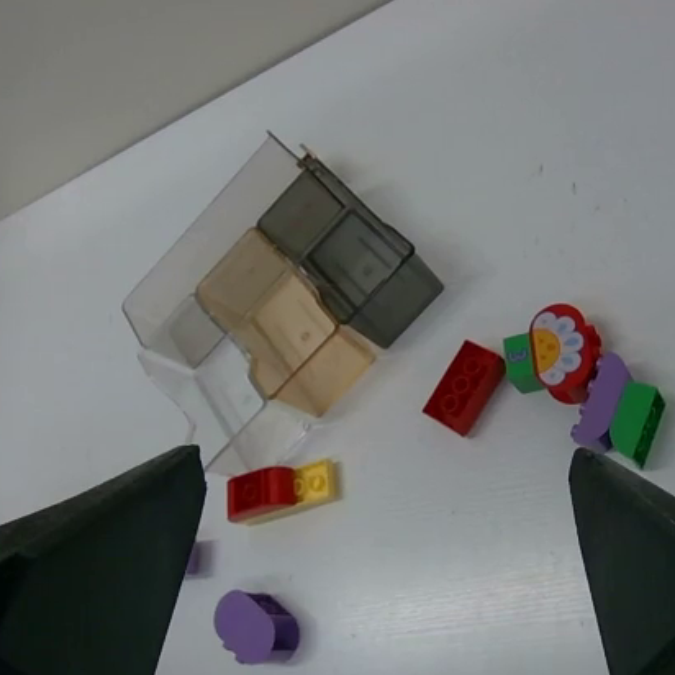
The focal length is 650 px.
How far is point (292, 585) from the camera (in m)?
0.502
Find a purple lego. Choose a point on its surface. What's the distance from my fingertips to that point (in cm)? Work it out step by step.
Where the fingertips would meet: pixel (384, 464), depth ≈ 14.9 cm
Purple lego: pixel (254, 625), depth ≈ 47.1 cm
Forward = object depth - fingertip depth = 47.1 - 14.9 = 32.2 cm
Right of the fingertips ≈ -10.8 cm
Down from the fingertips ≈ 16.0 cm
Distance = √(forward² + right² + down²) = √(32.2² + (-10.8)² + 16.0²) = 37.5 cm
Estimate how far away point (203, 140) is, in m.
0.771
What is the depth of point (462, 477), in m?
0.465
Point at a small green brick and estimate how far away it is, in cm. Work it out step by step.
Location: (516, 346)
Edges: (513, 335), (528, 393)
Size in pixels = √((528 - 513)² + (393 - 335)²) = 60 px
Actual size ≈ 4.2 cm
Distance = focal length · actual size / size in pixels = 650 · 4.2 / 60 = 45.5 cm
